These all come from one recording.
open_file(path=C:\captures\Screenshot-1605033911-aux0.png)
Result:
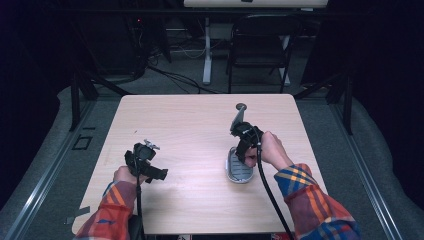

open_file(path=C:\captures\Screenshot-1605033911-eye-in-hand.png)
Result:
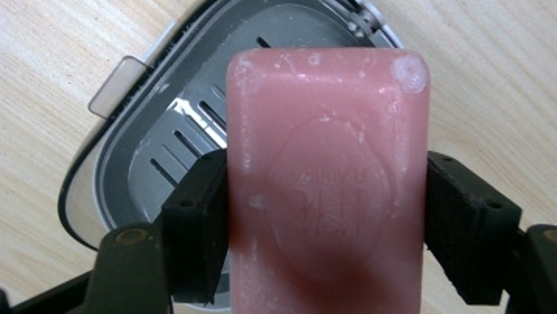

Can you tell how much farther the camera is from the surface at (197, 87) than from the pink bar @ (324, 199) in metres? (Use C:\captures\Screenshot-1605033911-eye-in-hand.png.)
~0.063m

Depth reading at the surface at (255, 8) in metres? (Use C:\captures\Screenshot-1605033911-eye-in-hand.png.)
~0.147m

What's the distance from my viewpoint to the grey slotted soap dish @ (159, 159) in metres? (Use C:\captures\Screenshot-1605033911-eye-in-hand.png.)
~0.150m

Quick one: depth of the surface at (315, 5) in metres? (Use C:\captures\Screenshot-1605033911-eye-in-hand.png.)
~0.145m

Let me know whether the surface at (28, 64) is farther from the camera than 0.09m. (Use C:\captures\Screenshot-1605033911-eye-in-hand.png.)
yes

